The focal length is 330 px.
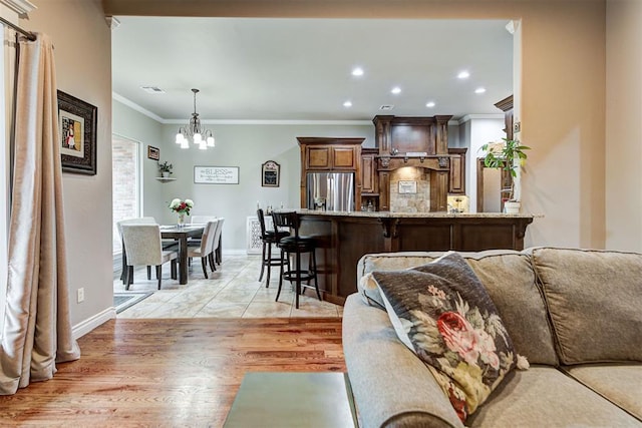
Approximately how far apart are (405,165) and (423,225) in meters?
3.58

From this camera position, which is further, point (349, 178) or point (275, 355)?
point (349, 178)

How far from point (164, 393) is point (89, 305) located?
4.70ft

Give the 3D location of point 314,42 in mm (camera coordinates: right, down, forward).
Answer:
(-72, -1893, 3625)

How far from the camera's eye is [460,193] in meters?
6.58

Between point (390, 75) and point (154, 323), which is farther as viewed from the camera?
point (390, 75)

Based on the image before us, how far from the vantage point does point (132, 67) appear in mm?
4312

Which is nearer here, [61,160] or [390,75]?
[61,160]

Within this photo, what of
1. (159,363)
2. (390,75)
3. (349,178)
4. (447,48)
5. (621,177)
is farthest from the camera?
(349,178)

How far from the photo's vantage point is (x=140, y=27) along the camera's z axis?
3340 millimetres

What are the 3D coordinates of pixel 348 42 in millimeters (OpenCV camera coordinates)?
(304, -1891, 3621)

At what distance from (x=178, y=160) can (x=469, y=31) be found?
5906mm

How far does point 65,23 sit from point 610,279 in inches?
151

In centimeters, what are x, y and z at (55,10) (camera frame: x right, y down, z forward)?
(-199, -153, 247)

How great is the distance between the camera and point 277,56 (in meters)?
3.98

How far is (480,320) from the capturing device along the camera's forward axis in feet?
3.78

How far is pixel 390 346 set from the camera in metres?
1.02

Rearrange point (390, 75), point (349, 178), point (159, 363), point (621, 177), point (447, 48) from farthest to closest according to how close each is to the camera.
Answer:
point (349, 178), point (390, 75), point (447, 48), point (621, 177), point (159, 363)

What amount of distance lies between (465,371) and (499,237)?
255 centimetres

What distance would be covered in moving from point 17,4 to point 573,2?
447cm

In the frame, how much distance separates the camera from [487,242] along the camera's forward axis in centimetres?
318

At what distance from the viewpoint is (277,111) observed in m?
6.35

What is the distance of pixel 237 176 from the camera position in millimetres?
7043
